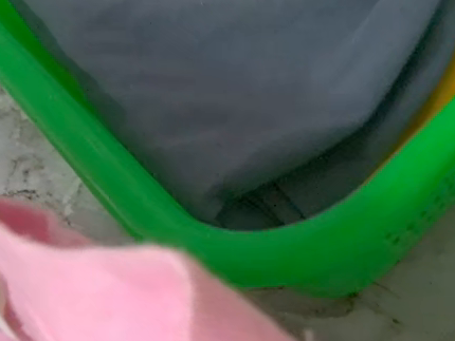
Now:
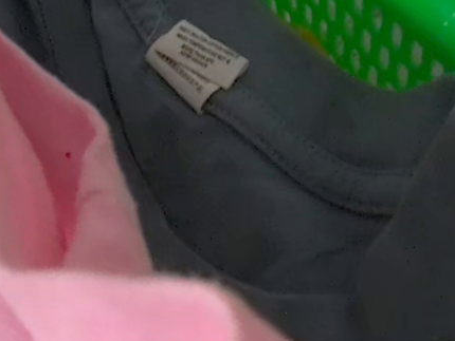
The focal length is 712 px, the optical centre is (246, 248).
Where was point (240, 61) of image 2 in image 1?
out of view
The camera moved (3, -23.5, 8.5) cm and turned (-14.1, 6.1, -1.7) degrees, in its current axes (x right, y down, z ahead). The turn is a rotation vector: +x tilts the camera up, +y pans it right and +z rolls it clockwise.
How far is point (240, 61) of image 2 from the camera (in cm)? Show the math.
Same point in image 1: out of view, so can't triangulate
Depth by eye ~ 19.2 cm
